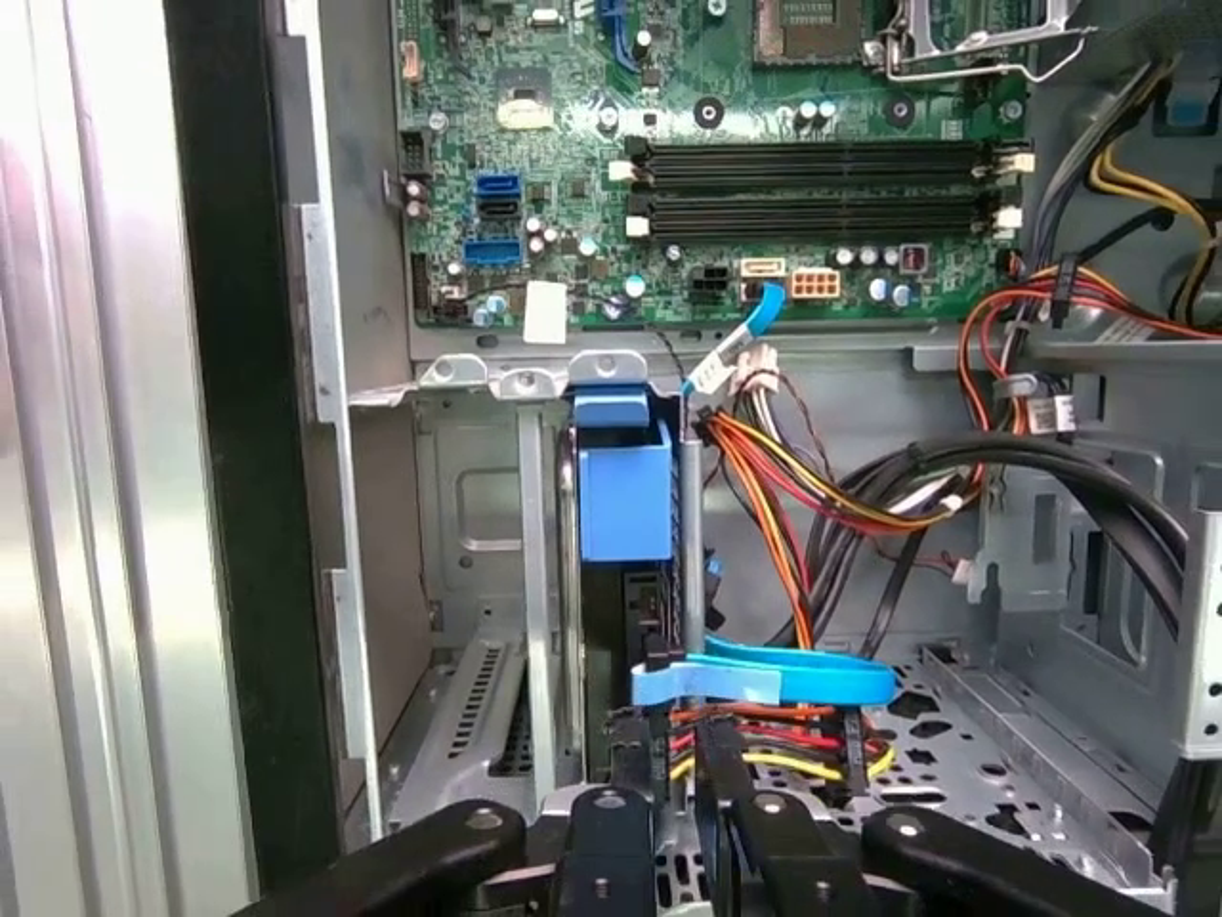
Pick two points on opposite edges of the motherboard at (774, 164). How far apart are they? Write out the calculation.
Real span: about 24.2 cm
Edge pixels: (401, 164), (1030, 164)
Span in pixels = 1030 - 401 = 629 px
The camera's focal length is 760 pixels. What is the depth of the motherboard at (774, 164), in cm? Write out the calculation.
Distance from the camera = focal length * real span / span in pixels = 760 * 24.2 / 629 = 29.2 cm
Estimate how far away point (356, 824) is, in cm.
17.6
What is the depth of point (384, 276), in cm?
27.8
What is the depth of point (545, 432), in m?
0.18
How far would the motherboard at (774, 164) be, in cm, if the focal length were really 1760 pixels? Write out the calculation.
Distance from the camera = focal length * real span / span in pixels = 1760 * 24.2 / 629 = 67.7 cm
